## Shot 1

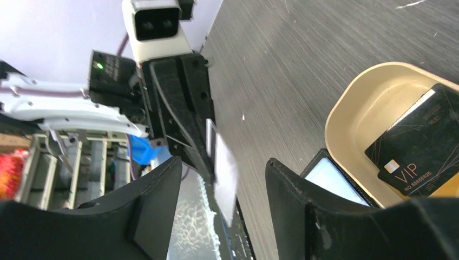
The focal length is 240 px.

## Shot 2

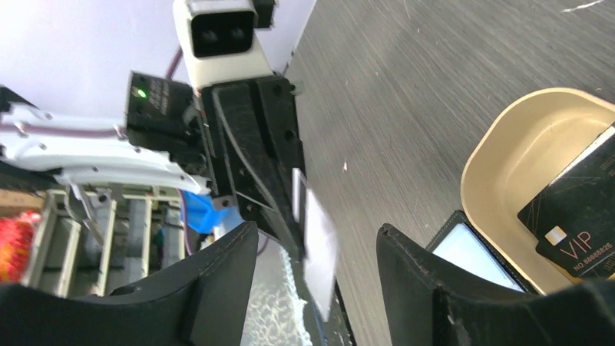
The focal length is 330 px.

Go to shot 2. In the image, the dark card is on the right.
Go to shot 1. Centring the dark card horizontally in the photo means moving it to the left.
